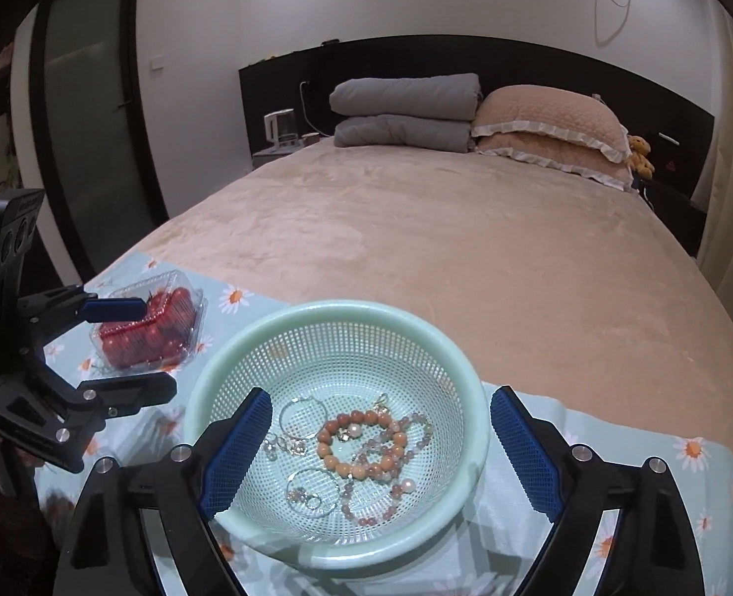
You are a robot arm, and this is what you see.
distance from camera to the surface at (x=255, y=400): 10 cm
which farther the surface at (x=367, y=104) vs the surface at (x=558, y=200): The surface at (x=367, y=104)
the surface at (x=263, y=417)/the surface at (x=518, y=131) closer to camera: The surface at (x=263, y=417)
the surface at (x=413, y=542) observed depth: 12 cm
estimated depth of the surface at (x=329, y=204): 65 cm
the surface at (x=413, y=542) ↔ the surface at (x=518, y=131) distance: 130 cm
